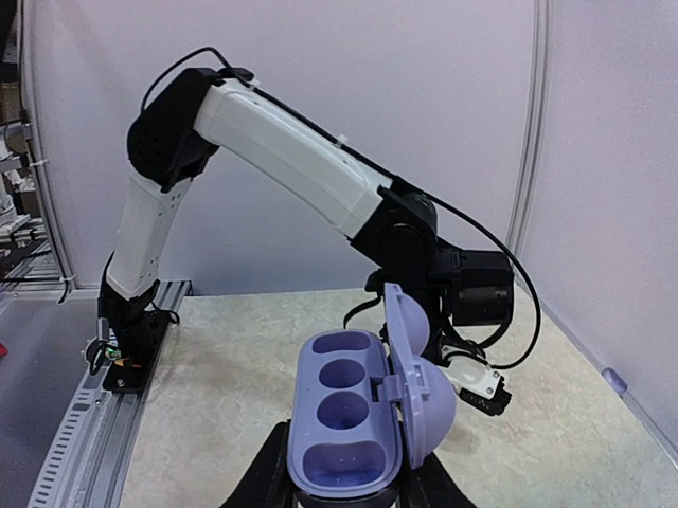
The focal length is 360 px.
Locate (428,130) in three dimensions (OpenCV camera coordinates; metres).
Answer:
(0.167, -0.233, 0.650)

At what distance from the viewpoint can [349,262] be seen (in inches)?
29.62

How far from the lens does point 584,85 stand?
0.50 metres

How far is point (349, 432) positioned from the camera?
0.07m

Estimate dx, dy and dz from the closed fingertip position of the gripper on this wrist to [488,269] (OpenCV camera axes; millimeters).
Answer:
(129, -38, 208)

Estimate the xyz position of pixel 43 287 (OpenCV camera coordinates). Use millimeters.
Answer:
(-712, 83, 663)

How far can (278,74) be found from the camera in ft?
1.86

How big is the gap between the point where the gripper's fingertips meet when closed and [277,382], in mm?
425

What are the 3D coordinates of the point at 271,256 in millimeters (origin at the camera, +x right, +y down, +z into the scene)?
(-139, 8, 721)

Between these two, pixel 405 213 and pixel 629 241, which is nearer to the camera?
pixel 405 213

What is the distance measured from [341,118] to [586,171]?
1.509 ft

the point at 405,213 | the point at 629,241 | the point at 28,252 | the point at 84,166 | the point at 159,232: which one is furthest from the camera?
the point at 28,252

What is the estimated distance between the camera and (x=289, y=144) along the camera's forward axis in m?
0.29

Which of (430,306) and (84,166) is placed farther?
(84,166)

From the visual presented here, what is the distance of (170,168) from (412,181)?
49.0cm

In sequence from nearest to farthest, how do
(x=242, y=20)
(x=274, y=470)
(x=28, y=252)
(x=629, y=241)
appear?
(x=274, y=470) → (x=629, y=241) → (x=242, y=20) → (x=28, y=252)

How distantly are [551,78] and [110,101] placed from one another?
853 mm

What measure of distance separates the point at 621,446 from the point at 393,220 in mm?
451

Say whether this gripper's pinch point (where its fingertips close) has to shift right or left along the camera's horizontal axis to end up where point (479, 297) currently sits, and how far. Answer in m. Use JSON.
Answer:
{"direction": "right", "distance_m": 0.123}

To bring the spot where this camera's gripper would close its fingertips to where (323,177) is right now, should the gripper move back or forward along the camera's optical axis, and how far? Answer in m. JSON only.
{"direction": "forward", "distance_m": 0.200}

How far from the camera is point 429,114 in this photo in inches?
25.05

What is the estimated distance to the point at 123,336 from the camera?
18.33 inches

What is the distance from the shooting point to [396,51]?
575mm

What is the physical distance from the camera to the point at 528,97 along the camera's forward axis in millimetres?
640

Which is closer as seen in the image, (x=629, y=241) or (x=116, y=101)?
(x=629, y=241)

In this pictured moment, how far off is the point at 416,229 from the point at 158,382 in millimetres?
430

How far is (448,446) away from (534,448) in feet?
0.38
